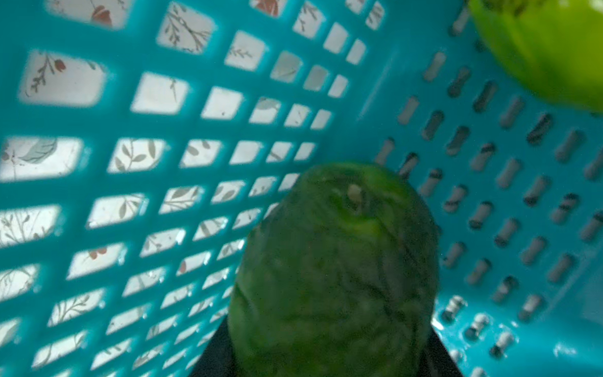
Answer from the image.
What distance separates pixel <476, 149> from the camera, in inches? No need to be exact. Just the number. 4
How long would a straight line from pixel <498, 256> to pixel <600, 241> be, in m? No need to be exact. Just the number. 0.03
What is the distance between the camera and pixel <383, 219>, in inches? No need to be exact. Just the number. 3
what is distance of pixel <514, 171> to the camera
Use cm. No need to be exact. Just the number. 10
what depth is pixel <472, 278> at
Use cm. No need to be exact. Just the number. 11
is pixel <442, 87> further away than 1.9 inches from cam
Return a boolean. True
